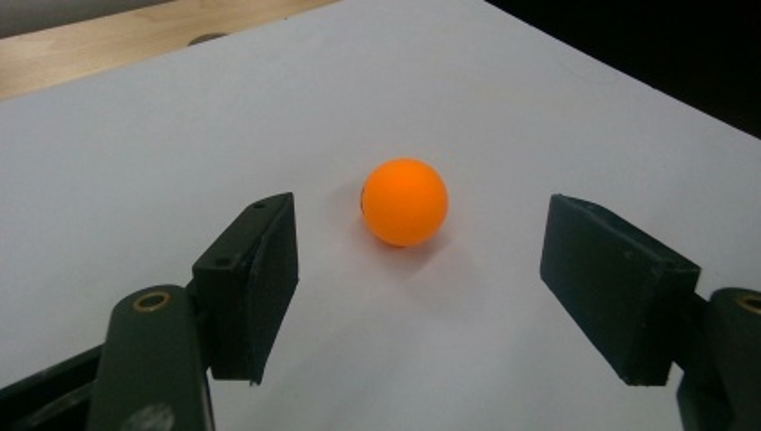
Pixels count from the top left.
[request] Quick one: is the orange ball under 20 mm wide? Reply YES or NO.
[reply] NO
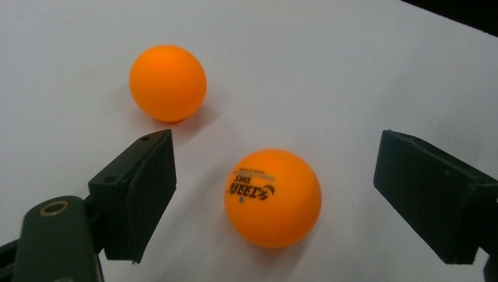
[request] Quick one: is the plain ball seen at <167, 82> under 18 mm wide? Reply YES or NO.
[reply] NO
